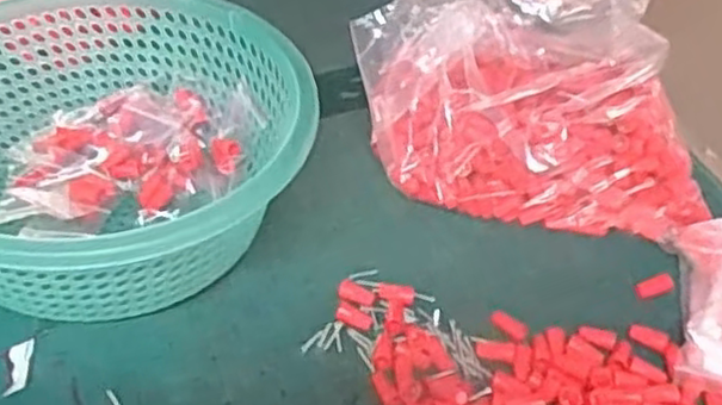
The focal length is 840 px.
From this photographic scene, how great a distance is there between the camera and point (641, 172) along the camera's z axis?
61.5 cm

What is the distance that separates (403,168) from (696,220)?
0.697 ft

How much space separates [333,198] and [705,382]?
0.278 meters

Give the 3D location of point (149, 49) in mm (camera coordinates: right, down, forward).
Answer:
(-163, -119, 634)

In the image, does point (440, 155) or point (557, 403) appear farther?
point (440, 155)

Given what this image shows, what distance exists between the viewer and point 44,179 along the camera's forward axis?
579mm

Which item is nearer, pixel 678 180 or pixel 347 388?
pixel 347 388

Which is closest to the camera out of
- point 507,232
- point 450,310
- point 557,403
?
point 557,403

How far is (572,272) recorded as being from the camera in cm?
57.5

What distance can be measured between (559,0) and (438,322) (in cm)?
26.9

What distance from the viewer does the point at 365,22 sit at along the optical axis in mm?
676

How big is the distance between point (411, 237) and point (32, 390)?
0.265m

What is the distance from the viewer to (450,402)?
0.474 meters

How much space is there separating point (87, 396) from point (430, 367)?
0.198 m

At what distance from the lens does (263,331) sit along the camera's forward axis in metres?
0.524

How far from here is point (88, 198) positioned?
0.564 metres

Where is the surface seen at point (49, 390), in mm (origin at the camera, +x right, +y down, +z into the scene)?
(-178, 107, 480)

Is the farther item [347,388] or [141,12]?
[141,12]

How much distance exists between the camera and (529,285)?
56.2 centimetres

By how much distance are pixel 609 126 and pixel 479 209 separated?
0.383 ft

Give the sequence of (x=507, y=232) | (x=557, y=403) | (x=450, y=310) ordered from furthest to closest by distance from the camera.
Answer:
1. (x=507, y=232)
2. (x=450, y=310)
3. (x=557, y=403)

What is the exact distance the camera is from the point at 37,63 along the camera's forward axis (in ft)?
2.028

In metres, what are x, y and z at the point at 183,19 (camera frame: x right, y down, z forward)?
(-0.135, -0.139, 0.622)
